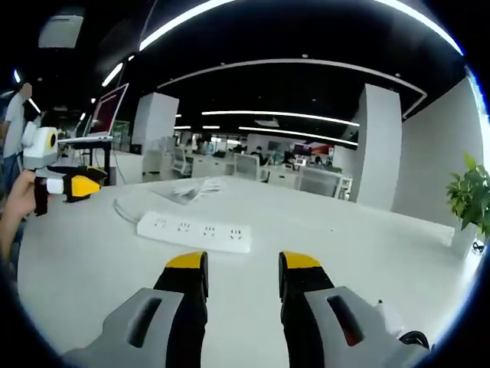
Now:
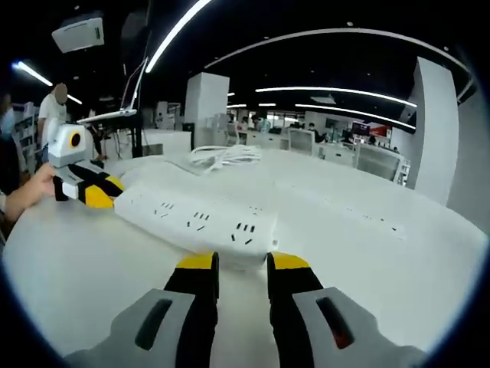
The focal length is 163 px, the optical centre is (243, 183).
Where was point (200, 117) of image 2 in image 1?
[148, 139]
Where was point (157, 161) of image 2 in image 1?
[143, 190]
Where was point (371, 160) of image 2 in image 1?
[314, 180]
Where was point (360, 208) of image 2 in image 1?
[306, 220]
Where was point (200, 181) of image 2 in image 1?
[191, 210]
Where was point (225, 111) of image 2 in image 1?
[172, 133]
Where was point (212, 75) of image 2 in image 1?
[163, 96]
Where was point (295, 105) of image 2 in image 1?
[239, 128]
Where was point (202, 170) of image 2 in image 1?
[185, 200]
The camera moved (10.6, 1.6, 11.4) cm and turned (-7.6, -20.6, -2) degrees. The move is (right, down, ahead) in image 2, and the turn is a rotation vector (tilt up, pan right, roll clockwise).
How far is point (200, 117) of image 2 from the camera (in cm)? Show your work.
Match in image 1: (148, 139)
Lens distortion: too large to triangulate
Estimated depth ≈ 409.0 cm
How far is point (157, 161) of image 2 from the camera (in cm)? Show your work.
Match in image 1: (143, 190)
Lens distortion: too large to triangulate
Estimated depth ≈ 46.0 cm
